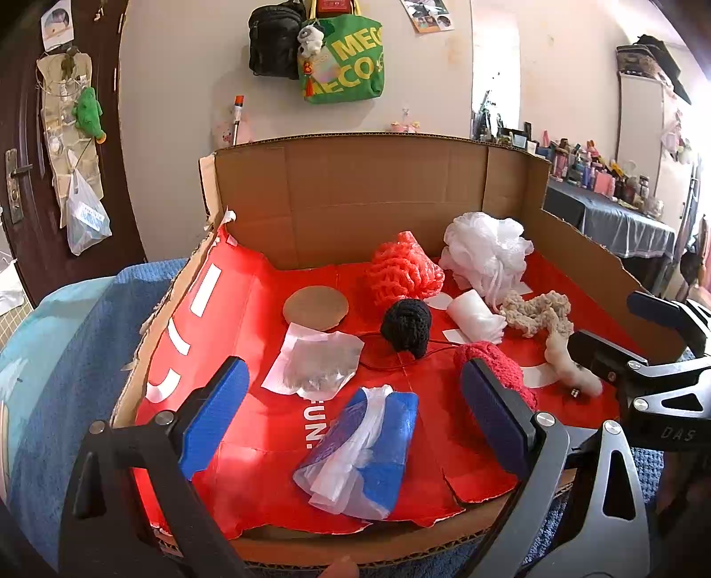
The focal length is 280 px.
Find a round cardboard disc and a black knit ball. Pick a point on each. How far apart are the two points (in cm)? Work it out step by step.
Round cardboard disc: pixel (316, 307), depth ≈ 22.4 cm
Black knit ball: pixel (407, 325), depth ≈ 16.8 cm
Gap across the image ≈ 6.5 cm
Depth gap = 22.4 - 16.8 = 5.6 cm
Total distance = √(gap across the image² + depth gap²) = √(6.5² + 5.6²) = 8.6 cm
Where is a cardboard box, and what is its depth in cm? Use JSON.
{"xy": [356, 196], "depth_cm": 25.9}
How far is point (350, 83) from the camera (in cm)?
82.4
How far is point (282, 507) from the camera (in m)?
0.096
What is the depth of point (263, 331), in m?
0.202
